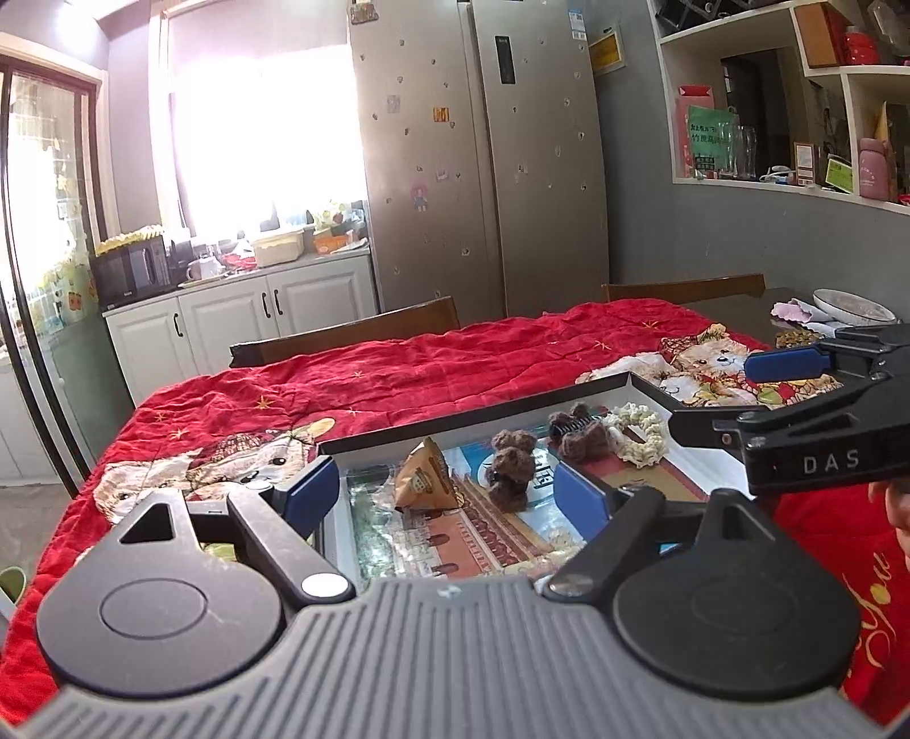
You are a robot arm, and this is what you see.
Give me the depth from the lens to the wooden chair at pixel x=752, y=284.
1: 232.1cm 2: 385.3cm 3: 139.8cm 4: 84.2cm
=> 4
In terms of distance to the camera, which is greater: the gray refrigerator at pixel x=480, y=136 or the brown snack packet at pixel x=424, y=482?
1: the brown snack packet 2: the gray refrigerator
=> 2
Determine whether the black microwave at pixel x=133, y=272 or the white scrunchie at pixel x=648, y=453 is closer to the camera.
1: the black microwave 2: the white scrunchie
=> 2
